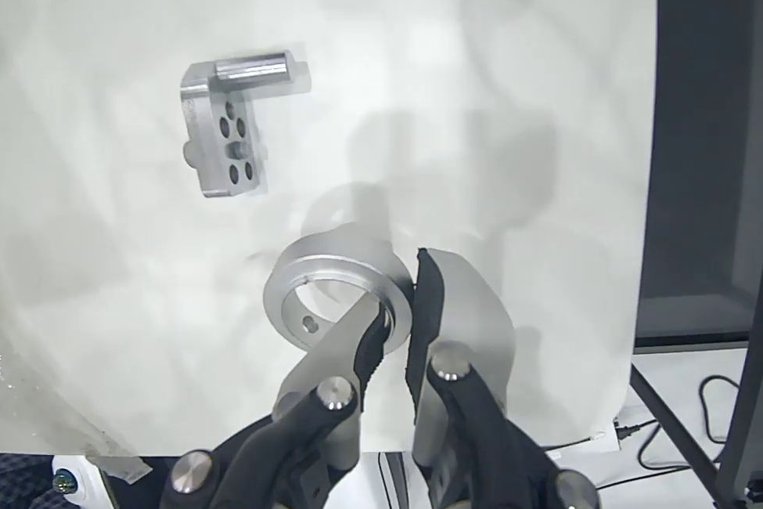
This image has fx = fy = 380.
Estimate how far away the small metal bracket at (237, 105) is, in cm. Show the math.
Physical size ~ 4.2 cm
Opposite edges: (235, 58), (242, 193)
Apparent size = sqrt((242 - 235)**2 + (193 - 58)**2) = 135 px
Depth = focal length * physical size / apparent size = 380 * 4.2 / 135 = 11.8 cm
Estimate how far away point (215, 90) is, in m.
0.115
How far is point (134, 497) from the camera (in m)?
0.639
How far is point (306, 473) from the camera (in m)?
0.077
